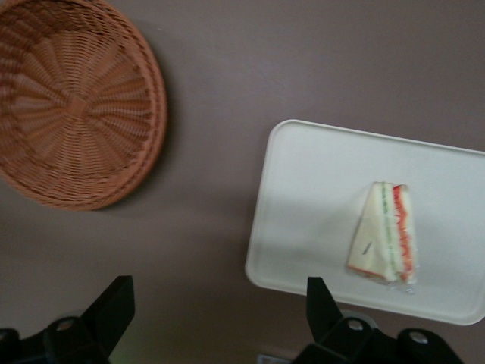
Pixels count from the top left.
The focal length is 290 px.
If you were moving the sandwich near (x=385, y=243) instead, would you move it left or right, as the camera sees it, to put it dead centre?
(a) right (b) left
-> b
Would the woven basket near (x=72, y=98) be cut away before the middle if you cropped the photo bit by bit from its left side?
(a) yes (b) no
-> a
